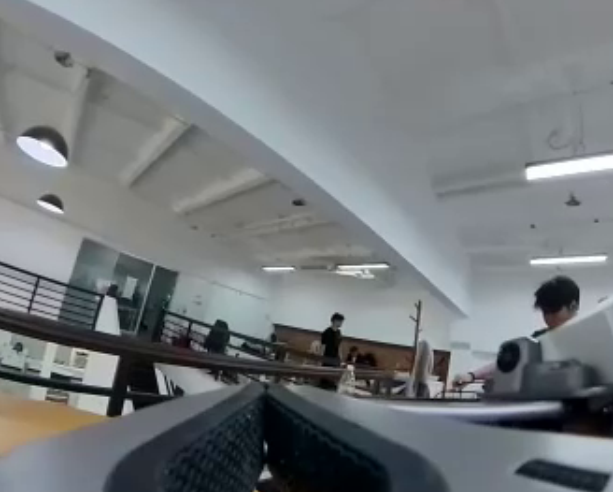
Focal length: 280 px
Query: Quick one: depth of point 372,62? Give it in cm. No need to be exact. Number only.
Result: 228
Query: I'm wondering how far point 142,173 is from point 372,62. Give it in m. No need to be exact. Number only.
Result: 4.01
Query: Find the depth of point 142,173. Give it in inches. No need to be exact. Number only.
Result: 169
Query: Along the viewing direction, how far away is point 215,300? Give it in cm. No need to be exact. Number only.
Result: 580
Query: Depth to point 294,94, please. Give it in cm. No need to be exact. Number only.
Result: 178
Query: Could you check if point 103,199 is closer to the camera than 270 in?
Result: yes
